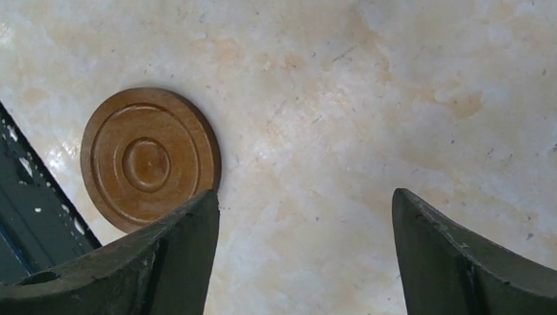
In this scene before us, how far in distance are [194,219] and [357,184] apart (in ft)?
0.55

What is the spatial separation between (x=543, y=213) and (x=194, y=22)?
25.7 centimetres

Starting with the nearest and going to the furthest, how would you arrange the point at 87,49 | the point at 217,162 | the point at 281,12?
1. the point at 281,12
2. the point at 217,162
3. the point at 87,49

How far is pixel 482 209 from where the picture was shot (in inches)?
9.72

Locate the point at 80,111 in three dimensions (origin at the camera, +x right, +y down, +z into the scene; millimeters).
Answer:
(-151, -35, 329)

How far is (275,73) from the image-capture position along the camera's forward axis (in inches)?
10.90

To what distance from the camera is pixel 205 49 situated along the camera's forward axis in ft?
0.95

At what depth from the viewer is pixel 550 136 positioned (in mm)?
229

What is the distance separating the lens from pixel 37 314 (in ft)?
0.18

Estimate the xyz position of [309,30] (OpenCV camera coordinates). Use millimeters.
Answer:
(21, -83, 266)

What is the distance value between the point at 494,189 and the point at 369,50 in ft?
0.38

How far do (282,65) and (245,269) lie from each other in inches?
5.75

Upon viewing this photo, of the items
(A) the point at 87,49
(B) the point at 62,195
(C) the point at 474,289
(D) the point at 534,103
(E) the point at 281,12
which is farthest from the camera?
(B) the point at 62,195

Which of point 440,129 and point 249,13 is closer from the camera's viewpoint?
point 440,129

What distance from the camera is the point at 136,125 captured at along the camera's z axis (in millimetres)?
305

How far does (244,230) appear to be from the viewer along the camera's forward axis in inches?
11.79

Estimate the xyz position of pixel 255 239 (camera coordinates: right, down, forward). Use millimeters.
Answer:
(-15, 58, 298)

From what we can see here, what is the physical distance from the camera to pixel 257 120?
0.936 ft

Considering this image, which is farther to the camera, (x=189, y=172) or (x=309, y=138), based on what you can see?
(x=189, y=172)

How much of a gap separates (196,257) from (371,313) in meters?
0.19

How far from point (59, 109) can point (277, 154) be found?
0.18 m

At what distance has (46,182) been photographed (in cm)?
34.7
